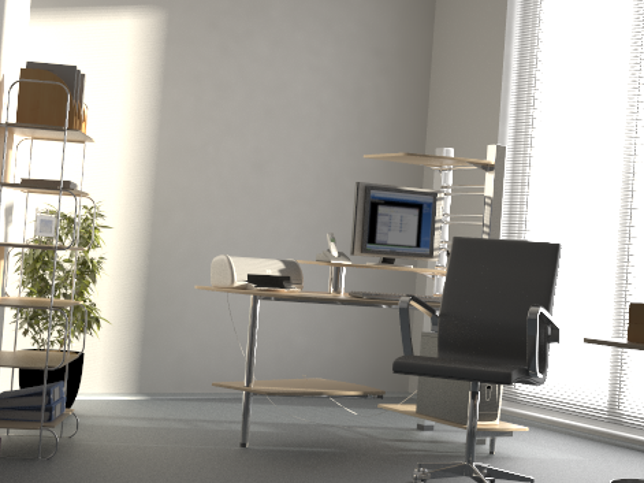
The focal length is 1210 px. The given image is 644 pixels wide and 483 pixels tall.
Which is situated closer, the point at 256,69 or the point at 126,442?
the point at 126,442

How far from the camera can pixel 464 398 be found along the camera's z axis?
598 cm

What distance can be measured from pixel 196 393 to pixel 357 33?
256 cm

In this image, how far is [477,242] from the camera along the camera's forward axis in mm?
5245

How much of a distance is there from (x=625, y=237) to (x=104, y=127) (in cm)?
307

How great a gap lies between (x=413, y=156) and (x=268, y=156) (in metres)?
1.73

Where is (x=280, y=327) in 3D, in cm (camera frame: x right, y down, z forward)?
(-26, 55, 780)

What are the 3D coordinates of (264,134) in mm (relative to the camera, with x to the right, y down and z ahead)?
(-358, -674, 7700)

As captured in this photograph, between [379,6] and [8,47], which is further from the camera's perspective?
[379,6]

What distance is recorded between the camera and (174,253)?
7420 mm

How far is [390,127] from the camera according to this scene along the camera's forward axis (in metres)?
8.18

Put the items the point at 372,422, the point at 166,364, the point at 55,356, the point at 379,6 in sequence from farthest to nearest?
the point at 379,6
the point at 166,364
the point at 372,422
the point at 55,356

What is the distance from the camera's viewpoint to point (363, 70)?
26.4 feet

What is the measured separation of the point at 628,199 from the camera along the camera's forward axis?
6822mm

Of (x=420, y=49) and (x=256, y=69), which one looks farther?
(x=420, y=49)

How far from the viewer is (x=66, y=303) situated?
5.49m

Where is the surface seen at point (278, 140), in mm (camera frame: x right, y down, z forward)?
(-274, -645, 7753)

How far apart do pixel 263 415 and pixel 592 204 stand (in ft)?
7.35

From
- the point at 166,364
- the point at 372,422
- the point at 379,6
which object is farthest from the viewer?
the point at 379,6

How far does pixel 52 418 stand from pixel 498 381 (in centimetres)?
196

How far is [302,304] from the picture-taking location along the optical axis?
7876mm

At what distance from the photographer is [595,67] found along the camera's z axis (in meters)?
7.17

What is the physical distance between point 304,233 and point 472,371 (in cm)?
337
